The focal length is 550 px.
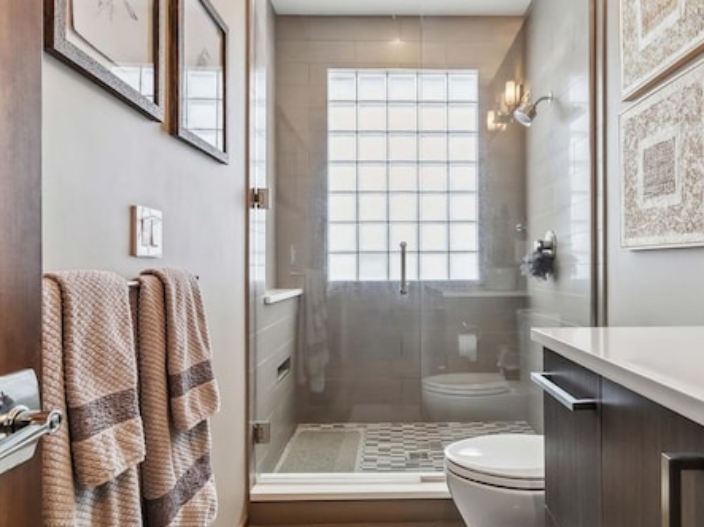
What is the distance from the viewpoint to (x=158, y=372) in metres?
1.13

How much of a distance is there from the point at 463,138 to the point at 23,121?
8.15 ft

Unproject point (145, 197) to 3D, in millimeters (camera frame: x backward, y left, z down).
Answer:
(-1296, 466, -150)

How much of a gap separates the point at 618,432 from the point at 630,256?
1.27m

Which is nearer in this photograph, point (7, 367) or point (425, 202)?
point (7, 367)

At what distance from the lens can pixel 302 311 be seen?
9.66 feet

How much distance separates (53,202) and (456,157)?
2231 mm

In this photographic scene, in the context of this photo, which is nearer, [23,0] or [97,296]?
[23,0]

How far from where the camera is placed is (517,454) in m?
1.71

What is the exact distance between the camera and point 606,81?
2.08 m

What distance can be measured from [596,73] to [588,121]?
0.61 ft

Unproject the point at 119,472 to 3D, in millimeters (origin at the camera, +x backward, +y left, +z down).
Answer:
(-898, 361, 327)

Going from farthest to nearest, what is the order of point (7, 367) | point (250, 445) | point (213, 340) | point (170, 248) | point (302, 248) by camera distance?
point (302, 248) → point (250, 445) → point (213, 340) → point (170, 248) → point (7, 367)

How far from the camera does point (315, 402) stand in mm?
2974

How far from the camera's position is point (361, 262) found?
9.74ft

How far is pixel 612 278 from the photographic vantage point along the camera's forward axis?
6.70 ft

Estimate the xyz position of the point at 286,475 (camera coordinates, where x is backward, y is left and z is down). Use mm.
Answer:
(-2439, 278, 923)

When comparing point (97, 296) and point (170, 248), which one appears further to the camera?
point (170, 248)

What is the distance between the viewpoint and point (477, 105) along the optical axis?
112 inches

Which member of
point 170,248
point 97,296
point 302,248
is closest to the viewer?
point 97,296

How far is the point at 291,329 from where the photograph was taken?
2.86 meters

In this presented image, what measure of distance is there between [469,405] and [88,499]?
84.6 inches

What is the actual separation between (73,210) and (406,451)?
2030 mm
